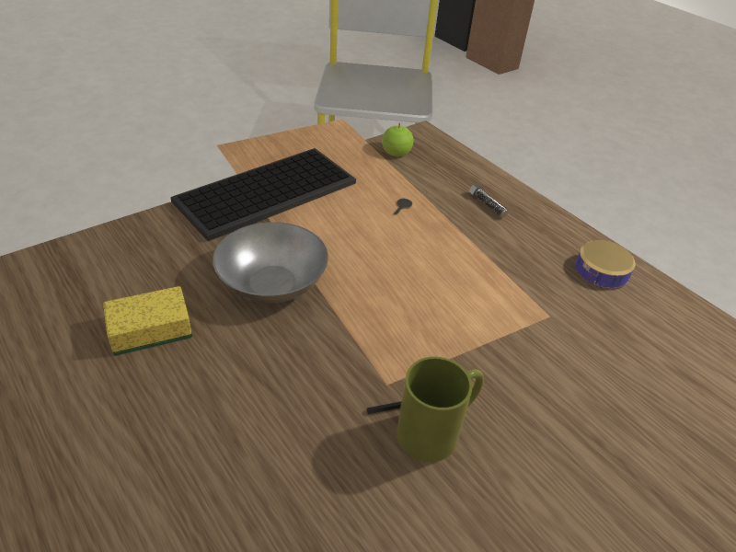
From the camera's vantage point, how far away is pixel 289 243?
0.948 m

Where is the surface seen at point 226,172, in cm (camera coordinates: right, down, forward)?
(-62.3, -45.6, 269.3)

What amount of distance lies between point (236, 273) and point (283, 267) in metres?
0.073

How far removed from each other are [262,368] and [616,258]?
0.570 meters

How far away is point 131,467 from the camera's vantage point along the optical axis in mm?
679

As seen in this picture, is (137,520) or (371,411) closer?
(137,520)

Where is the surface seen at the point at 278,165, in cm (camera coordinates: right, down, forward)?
(-16.6, -20.5, 112.9)

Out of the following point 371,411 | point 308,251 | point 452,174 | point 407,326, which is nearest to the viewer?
point 371,411

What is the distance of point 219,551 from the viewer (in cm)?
61.7

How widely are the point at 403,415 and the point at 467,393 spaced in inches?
3.04

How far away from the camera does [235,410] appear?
0.744 meters

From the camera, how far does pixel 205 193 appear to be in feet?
3.435

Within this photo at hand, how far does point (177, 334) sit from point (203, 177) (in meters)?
1.967

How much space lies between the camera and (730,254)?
2478mm

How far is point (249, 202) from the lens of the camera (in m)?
1.035

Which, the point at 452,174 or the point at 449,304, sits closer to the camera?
the point at 449,304

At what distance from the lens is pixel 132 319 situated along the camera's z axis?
79.0cm

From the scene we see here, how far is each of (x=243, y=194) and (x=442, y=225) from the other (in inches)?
13.68

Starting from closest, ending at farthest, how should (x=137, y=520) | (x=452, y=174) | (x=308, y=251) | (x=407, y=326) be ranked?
(x=137, y=520) → (x=407, y=326) → (x=308, y=251) → (x=452, y=174)

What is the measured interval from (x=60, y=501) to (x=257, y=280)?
0.389 meters

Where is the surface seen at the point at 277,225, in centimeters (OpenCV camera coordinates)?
(-14.0, -7.7, 94.3)

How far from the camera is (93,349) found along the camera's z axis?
0.801 m
